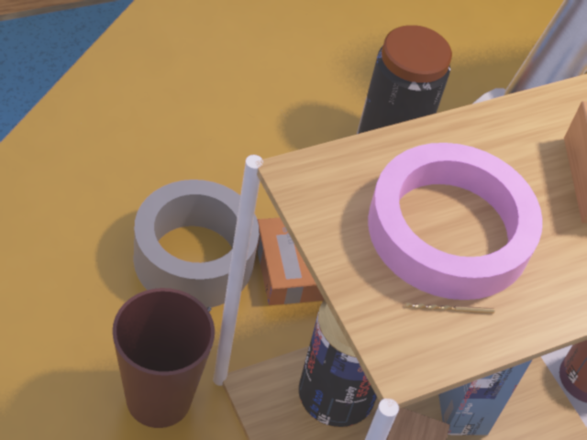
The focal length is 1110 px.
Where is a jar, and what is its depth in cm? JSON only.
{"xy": [406, 78], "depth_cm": 99.9}
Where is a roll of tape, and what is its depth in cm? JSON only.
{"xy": [434, 262], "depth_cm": 65.9}
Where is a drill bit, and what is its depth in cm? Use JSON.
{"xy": [454, 308], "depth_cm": 66.7}
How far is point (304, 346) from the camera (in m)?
0.978
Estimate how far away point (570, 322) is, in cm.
67.5
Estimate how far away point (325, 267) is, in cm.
67.6
